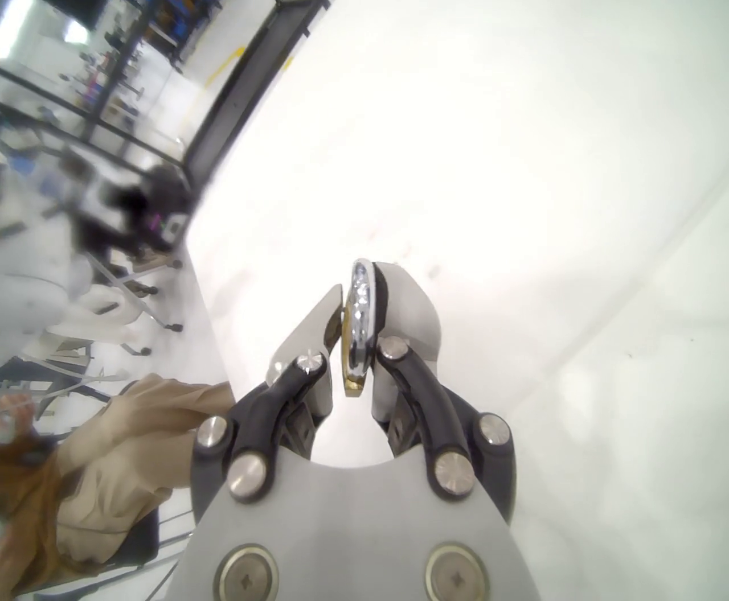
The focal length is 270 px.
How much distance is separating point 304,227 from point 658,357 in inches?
9.58

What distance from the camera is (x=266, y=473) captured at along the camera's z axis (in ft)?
0.20

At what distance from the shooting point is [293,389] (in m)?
0.08

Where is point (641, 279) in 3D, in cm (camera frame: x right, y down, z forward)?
(12.2, -0.5, 11.1)

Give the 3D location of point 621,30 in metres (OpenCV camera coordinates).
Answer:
(0.149, -0.149, 0.133)

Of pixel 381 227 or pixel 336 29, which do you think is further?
pixel 336 29

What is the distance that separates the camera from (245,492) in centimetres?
5.8

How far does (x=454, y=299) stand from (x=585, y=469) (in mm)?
96

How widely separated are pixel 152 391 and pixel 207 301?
1.670 ft

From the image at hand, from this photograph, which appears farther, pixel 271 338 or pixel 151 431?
pixel 151 431

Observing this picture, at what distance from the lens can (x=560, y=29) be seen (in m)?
0.15

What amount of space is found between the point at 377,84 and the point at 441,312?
0.22 meters

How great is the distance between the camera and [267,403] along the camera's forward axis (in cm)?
7.5

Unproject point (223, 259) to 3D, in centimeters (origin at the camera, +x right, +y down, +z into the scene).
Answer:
(-16.2, -3.8, 32.6)

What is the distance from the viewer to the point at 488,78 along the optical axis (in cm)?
17.6

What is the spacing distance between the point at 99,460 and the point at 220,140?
0.95m

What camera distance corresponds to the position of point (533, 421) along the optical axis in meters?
0.12

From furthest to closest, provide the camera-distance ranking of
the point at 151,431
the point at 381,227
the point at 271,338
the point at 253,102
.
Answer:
1. the point at 253,102
2. the point at 151,431
3. the point at 271,338
4. the point at 381,227

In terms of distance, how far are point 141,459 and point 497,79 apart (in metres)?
0.82

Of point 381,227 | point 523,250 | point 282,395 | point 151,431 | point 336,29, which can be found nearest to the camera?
point 282,395

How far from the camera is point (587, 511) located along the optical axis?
0.10 metres

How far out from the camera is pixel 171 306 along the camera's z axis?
160.4 cm

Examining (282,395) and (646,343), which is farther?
(646,343)
